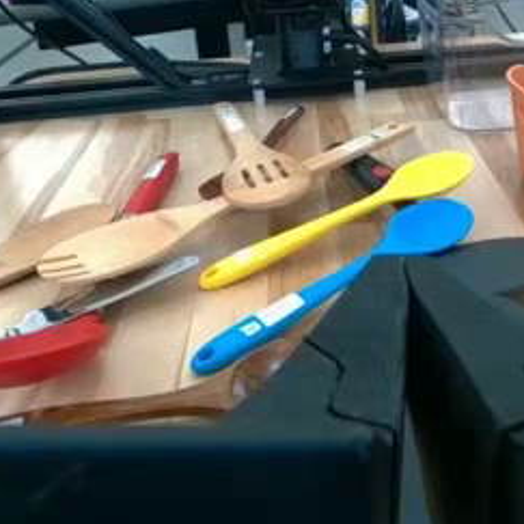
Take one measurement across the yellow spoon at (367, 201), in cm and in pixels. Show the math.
True span ≈ 19.7 cm
Endpoints: (203, 273), (470, 157)
Span in the image = √((470 − 203)² + (273 − 157)²) = 291 px
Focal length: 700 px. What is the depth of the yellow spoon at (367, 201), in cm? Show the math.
Distance = focal length × true span / span in the image = 700 × 19.7 / 291 = 47.4 cm
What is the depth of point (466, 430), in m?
0.068
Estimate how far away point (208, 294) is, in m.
0.430
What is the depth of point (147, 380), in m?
0.362
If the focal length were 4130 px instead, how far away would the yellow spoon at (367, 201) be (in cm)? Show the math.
Distance = focal length × true span / span in the image = 4130 × 19.7 / 291 = 279.6 cm
